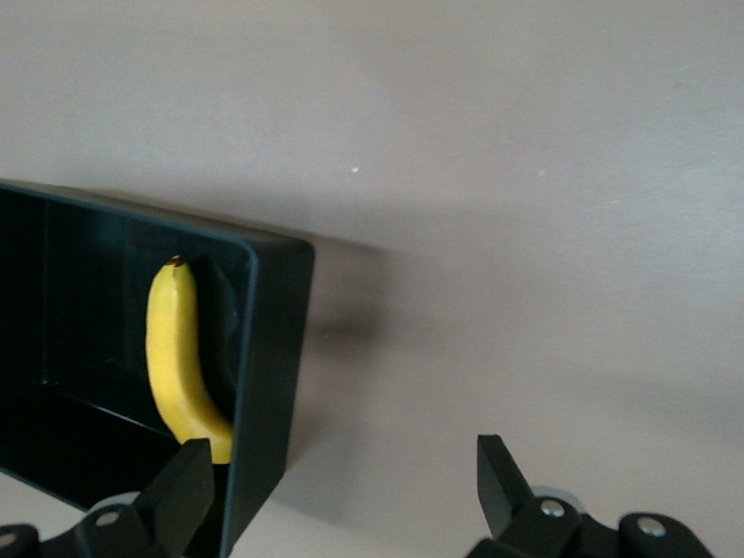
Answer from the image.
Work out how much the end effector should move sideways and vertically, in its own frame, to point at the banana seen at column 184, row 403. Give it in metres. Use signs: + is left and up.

0.149, -0.070

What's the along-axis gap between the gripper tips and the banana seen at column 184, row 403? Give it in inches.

8.3

